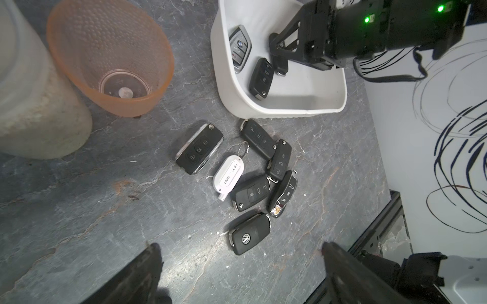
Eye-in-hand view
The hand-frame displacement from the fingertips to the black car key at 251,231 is 0.014 meters to the right, 0.107 meters down and 0.101 meters forward.
